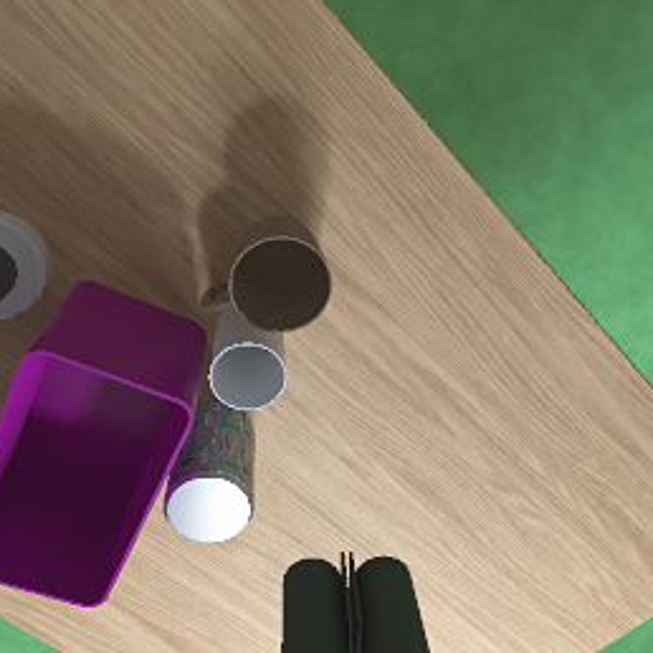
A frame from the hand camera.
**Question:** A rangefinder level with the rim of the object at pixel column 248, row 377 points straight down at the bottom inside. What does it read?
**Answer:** 8.3 centimeters

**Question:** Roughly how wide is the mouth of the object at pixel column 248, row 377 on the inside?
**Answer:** 5.7 centimeters

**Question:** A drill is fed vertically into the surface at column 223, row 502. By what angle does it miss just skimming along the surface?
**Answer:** 90 deg

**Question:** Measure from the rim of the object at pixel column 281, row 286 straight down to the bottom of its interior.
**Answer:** 7.0 centimeters

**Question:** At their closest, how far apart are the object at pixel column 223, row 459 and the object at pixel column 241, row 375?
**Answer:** 4.9 centimeters

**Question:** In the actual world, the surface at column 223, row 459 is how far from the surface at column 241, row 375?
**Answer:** 7.2 centimeters

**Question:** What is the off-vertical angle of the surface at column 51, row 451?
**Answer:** 90 deg

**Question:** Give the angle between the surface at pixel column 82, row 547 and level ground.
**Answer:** 90 deg

